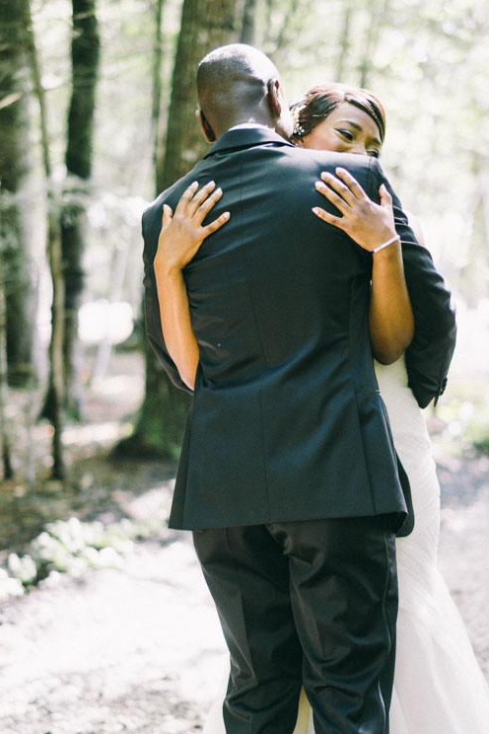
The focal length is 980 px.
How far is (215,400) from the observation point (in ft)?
7.96

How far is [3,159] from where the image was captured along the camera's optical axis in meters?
10.3

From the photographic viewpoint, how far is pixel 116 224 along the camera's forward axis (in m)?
9.67

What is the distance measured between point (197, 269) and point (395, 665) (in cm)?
116

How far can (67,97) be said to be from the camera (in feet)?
41.4

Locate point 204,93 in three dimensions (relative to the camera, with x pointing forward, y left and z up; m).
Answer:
(2.59, 0.10, 0.70)

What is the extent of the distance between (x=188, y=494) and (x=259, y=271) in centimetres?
58

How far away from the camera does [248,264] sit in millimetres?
2359

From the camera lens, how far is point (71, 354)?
10948 mm

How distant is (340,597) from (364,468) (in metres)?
0.31

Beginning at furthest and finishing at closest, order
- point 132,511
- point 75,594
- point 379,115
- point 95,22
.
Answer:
point 95,22 → point 132,511 → point 75,594 → point 379,115

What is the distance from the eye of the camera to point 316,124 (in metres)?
2.76

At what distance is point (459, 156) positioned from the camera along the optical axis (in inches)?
599

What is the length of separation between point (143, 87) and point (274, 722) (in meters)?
12.9

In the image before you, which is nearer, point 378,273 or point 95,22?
point 378,273

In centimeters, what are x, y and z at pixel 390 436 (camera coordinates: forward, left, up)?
(234, -35, -17)

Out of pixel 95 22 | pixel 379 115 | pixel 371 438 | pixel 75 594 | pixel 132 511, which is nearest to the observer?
pixel 371 438

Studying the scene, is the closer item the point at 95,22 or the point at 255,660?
the point at 255,660

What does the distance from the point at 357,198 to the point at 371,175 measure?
107 millimetres

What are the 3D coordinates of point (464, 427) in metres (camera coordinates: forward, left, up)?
(11.52, -2.63, -0.72)

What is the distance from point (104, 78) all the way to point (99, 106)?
9.87 feet

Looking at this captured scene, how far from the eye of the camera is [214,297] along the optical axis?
2425mm
